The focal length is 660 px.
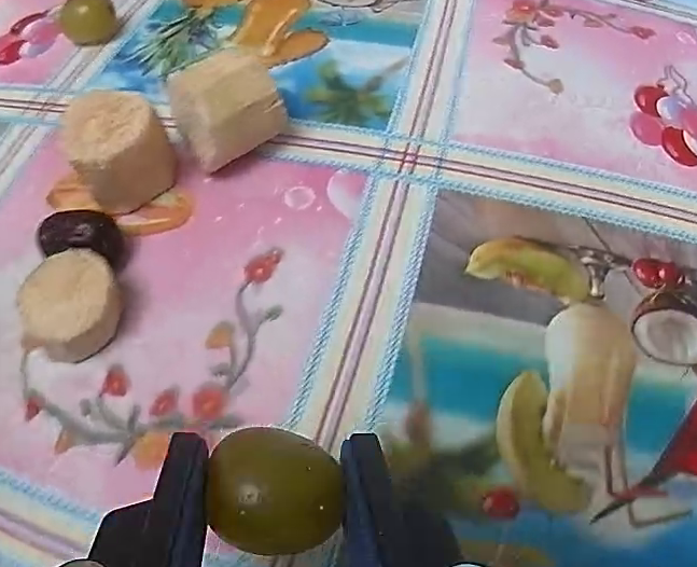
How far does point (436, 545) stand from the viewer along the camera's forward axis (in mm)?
91

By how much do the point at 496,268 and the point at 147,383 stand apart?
10.4cm

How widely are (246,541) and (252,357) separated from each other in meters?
0.07

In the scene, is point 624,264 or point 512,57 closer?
point 624,264

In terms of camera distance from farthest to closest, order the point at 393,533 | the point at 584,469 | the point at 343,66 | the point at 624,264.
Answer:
1. the point at 343,66
2. the point at 624,264
3. the point at 584,469
4. the point at 393,533

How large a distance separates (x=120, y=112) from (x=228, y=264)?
58 mm

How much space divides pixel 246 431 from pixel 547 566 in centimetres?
8.0

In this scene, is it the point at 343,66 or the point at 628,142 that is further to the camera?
the point at 343,66

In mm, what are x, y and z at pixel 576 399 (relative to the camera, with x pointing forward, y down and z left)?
(166, 30, -61)

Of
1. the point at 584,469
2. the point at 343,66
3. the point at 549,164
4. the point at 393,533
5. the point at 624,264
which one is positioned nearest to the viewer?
the point at 393,533

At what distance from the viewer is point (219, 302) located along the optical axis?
0.607 ft

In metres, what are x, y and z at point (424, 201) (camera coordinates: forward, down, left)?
(0.207, -0.026, -0.024)

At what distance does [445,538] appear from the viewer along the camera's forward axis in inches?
3.67

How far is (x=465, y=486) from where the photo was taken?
6.03 inches

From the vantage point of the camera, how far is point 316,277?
190mm

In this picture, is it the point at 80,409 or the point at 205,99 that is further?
the point at 205,99

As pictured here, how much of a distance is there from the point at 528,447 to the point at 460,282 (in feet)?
0.17

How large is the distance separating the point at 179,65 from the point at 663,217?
0.630ft

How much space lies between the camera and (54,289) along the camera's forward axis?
169 millimetres

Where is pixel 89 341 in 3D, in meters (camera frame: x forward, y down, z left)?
(0.167, 0.016, 0.069)

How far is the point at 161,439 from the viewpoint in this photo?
160mm

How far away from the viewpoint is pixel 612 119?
0.23m

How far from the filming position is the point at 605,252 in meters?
0.19
